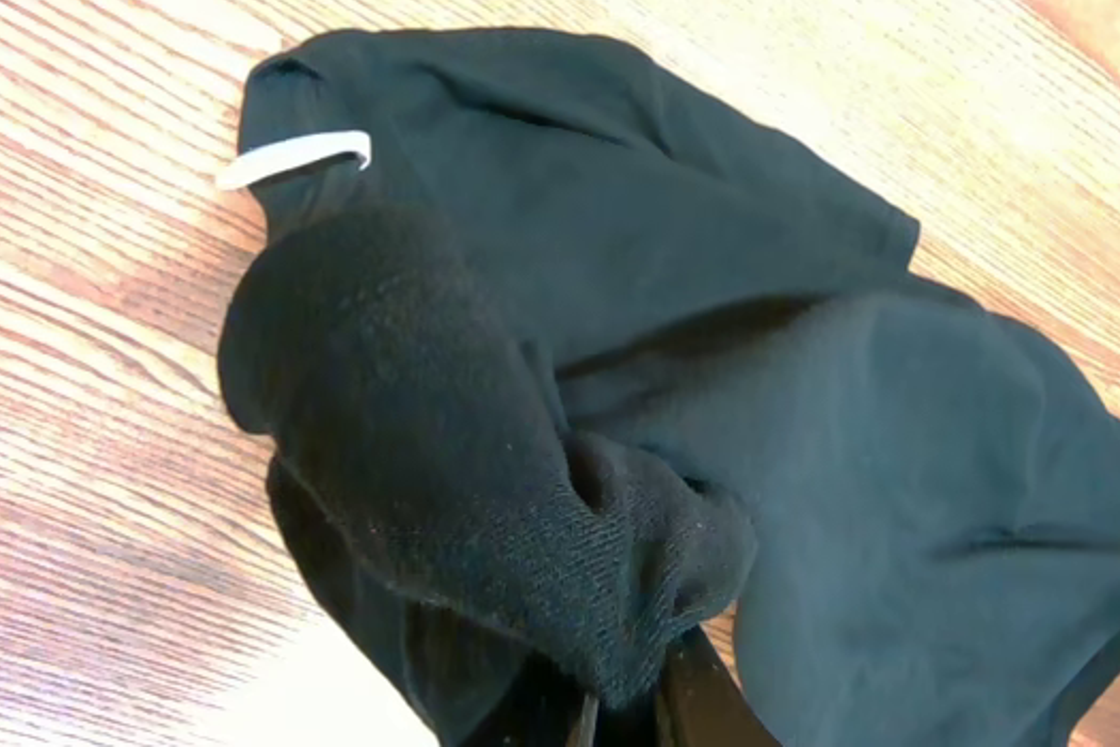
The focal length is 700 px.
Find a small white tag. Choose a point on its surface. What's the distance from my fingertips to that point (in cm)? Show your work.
Where the fingertips would meet: pixel (623, 609), depth ≈ 9.5 cm
Small white tag: pixel (295, 161), depth ≈ 25.9 cm
Forward = object depth − fingertip depth = 25.9 − 9.5 = 16.4 cm
Right of the fingertips ≈ -12.5 cm
Down from the fingertips ≈ -11.0 cm
Total distance = √(forward² + right² + down²) = √(16.4² + (-12.5)² + (-11.0)²) = 23.4 cm
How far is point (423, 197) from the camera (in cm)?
28.1
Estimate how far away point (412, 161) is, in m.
0.281
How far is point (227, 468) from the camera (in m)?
0.261
